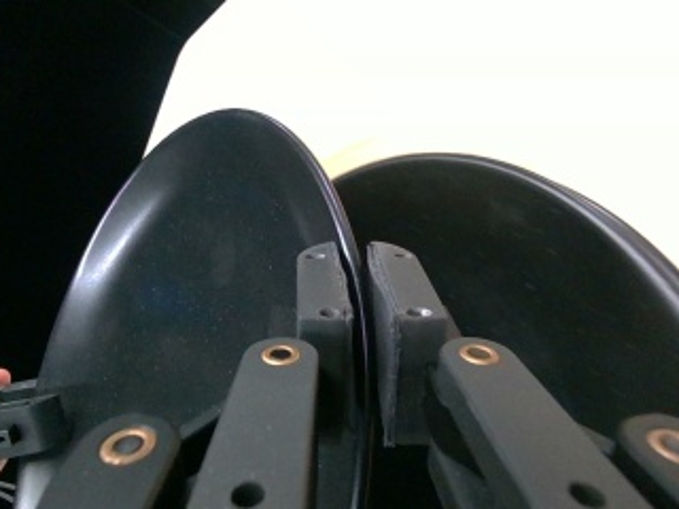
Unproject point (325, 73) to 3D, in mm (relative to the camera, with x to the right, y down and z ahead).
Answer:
(-10, -121, 306)

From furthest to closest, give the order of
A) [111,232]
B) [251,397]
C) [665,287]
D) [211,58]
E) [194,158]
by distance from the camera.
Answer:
[211,58] → [111,232] → [194,158] → [665,287] → [251,397]

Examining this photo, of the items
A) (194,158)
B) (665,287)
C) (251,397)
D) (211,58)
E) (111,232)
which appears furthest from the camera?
(211,58)

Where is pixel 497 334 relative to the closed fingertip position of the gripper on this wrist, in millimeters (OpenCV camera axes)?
(44, 17, 26)

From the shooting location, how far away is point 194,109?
1.584 feet

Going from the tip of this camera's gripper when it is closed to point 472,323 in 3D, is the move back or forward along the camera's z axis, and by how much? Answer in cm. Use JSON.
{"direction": "forward", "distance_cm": 3.3}

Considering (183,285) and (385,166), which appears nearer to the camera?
(385,166)

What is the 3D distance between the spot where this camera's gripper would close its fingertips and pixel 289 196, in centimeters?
4.7

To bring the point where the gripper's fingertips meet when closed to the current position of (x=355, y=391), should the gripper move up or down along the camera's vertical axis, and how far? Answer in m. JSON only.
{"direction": "down", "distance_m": 0.018}

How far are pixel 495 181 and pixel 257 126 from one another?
0.276 feet

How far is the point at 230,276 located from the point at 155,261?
0.052 metres

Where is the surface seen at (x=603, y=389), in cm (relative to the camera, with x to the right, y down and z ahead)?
(5.9, 3.0, 10.5)

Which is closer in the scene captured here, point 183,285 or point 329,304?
point 329,304

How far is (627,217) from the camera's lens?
142 millimetres

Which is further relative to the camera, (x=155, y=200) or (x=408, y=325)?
(x=155, y=200)

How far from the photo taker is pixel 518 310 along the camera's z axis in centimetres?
13.3

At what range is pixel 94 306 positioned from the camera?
22.3 centimetres

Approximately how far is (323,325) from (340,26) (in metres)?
0.294

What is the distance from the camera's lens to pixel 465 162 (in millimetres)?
140

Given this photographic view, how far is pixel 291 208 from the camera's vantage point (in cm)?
14.7

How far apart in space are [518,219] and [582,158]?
49 mm

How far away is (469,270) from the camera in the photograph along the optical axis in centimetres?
14.6

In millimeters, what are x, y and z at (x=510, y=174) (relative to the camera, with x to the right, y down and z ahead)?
(46, -22, 128)

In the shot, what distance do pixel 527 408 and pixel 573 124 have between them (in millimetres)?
140

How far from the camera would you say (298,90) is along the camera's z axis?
0.325 m

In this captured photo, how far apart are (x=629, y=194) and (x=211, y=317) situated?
0.151 m

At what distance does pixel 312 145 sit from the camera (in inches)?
11.22
